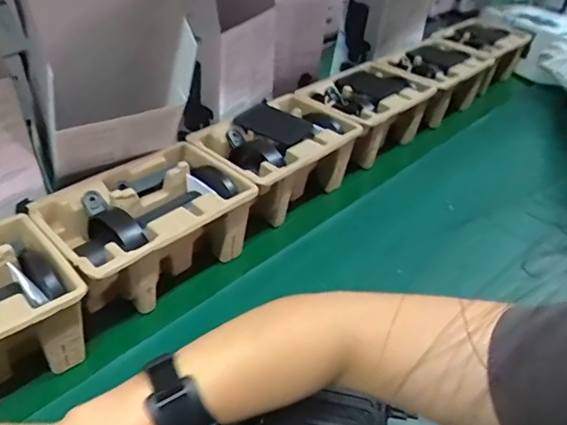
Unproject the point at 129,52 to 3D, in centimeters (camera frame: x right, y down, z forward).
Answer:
(-29.2, -30.4, 91.5)

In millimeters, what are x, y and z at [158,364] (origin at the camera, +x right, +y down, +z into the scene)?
(-89, 108, 342)

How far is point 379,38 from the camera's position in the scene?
107.4cm

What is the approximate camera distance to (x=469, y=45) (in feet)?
3.417

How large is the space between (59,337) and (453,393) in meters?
0.349

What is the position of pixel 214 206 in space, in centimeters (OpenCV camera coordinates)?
(-7.7, -0.6, 54.6)

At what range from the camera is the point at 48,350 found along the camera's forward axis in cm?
45.9

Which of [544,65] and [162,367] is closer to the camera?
[162,367]

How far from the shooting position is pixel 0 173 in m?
0.504

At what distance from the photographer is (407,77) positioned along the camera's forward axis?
35.14 inches

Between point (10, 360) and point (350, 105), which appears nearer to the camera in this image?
point (10, 360)

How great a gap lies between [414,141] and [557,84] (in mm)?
406

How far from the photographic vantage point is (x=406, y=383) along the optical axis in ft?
1.136

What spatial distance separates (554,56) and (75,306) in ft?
3.494

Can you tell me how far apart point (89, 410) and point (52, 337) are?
0.530 feet

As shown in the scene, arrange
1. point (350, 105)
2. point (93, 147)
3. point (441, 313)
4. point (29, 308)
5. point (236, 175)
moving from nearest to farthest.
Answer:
point (441, 313)
point (29, 308)
point (93, 147)
point (236, 175)
point (350, 105)

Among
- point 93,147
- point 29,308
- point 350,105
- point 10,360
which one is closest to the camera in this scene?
point 29,308

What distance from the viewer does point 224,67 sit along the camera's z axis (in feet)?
2.235

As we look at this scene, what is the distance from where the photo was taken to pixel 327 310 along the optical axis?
1.216 feet

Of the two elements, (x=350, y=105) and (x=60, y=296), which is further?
(x=350, y=105)

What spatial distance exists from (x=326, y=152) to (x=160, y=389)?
0.435m

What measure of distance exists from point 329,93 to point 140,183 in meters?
0.374

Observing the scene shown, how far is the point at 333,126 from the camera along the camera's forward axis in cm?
73.9
